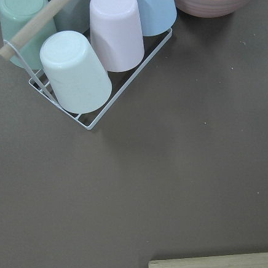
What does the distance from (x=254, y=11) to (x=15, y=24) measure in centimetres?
40.7

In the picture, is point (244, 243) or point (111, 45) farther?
point (244, 243)

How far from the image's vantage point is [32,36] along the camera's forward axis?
1.074 feet

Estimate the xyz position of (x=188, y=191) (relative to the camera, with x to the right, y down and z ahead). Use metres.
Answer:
(0.084, 0.087, 0.429)

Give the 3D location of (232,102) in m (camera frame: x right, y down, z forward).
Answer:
(0.163, -0.052, 0.465)

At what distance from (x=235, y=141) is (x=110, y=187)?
210mm

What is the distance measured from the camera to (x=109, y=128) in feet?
1.526

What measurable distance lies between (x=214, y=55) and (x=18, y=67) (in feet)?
1.114

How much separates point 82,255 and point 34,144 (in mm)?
187

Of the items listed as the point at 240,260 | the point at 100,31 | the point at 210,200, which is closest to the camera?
the point at 100,31

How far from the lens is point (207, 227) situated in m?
0.413

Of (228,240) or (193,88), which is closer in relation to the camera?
(228,240)

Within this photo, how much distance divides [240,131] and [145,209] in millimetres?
196

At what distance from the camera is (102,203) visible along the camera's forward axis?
43.2 cm

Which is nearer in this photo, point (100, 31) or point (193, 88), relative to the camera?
point (100, 31)

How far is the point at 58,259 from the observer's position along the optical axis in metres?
0.414

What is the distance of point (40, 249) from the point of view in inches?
16.53

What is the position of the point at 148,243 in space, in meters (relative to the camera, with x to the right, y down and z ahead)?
(0.021, 0.159, 0.412)

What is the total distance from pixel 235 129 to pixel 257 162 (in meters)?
0.061

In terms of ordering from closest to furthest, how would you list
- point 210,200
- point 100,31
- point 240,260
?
point 100,31 → point 240,260 → point 210,200

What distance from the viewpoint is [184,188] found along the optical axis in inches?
16.96

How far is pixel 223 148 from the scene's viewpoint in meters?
0.444

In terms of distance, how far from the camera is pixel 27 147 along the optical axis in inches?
18.28
